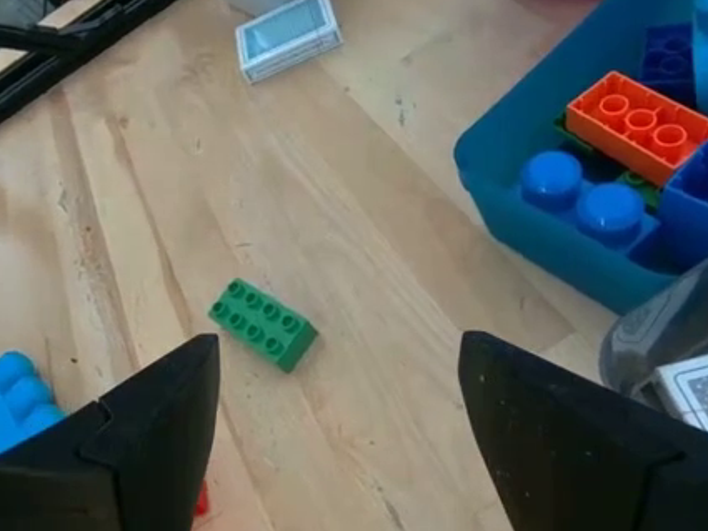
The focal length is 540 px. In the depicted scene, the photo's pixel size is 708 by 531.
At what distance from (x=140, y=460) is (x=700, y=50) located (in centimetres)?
31.2

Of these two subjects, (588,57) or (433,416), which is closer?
(433,416)

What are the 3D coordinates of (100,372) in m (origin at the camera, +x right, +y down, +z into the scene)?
(-0.179, 0.076, 0.360)

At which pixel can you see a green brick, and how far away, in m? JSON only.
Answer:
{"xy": [262, 325], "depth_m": 0.320}

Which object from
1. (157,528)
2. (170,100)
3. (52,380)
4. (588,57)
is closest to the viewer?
(157,528)

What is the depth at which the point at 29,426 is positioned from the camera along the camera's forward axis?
1.042 ft

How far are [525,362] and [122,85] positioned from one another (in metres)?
0.568

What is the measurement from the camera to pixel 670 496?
2.33 inches

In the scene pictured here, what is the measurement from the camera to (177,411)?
74 mm

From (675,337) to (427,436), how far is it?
11.8 centimetres

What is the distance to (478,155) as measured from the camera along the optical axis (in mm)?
297

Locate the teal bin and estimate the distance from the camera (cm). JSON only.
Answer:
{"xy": [505, 155], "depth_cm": 31.0}

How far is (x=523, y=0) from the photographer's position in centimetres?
42.0

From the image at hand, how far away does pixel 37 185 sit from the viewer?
498 mm

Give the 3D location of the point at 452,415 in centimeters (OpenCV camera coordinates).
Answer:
(4.9, 7.6, 28.2)

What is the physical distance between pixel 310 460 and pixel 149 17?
0.544 metres

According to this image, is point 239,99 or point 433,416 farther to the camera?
point 239,99

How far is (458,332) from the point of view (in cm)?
30.3

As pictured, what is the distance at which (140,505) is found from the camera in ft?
0.202
